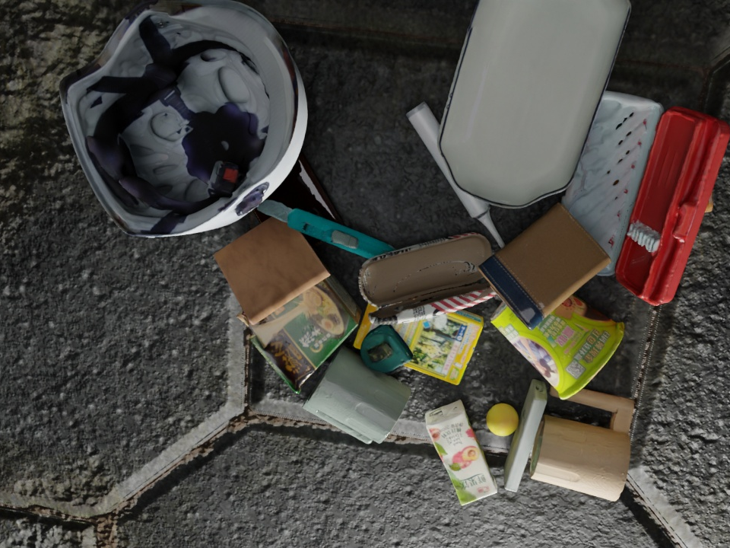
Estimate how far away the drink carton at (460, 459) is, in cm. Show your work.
Edges: (440, 406), (479, 499)
True size ≈ 12.8 cm
Apparent size = √((479 − 440)² + (499 − 406)²) = 101 px
Focal length ≈ 700 px
Depth = focal length × true size / apparent size = 700 × 12.8 / 101 = 88.7 cm
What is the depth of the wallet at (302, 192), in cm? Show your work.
Edges: (254, 214), (339, 214)
True size ≈ 10.1 cm
Apparent size = 339 − 254 = 85 px
Depth = focal length × true size / apparent size = 700 × 10.1 / 85 = 83.2 cm
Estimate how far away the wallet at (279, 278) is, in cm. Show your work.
Edges: (231, 290), (307, 240)
True size ≈ 10.2 cm
Apparent size = √((307 − 231)² + (290 − 240)²) = 91 px
Depth = focal length × true size / apparent size = 700 × 10.2 / 91 = 78.5 cm
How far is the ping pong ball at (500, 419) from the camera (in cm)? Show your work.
Edges: (502, 402), (502, 436)
True size ≈ 4.2 cm
Apparent size = 436 − 402 = 34 px
Depth = focal length × true size / apparent size = 700 × 4.2 / 34 = 86.5 cm
